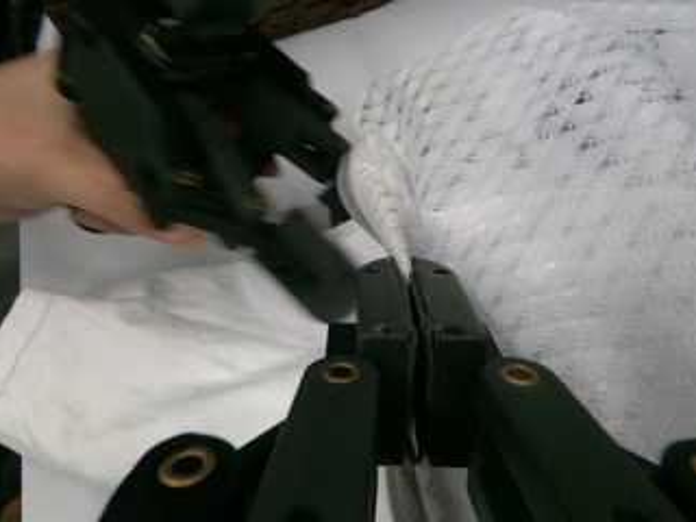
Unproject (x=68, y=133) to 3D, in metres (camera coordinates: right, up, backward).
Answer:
(-0.096, 0.044, -0.163)

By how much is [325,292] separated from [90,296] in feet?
0.51

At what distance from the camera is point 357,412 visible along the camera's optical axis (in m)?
0.06

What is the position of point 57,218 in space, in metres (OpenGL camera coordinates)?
(-0.183, 0.027, -0.299)

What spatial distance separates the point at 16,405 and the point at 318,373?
8.78 inches

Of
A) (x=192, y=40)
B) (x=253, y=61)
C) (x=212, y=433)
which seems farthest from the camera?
(x=212, y=433)

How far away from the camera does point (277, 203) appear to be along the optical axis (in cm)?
27.5

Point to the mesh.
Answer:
(599, 183)

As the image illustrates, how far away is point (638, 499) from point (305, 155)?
0.17 m

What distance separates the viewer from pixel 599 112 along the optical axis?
188 millimetres

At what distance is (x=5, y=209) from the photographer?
0.612 feet

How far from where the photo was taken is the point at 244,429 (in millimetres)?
208

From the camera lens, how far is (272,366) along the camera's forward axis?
0.22 m

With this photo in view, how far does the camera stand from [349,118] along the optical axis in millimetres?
300

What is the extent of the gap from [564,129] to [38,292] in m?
0.27

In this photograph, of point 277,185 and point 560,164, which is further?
point 277,185

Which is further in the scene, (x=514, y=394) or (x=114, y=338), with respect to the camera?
(x=114, y=338)

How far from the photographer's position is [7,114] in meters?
0.16
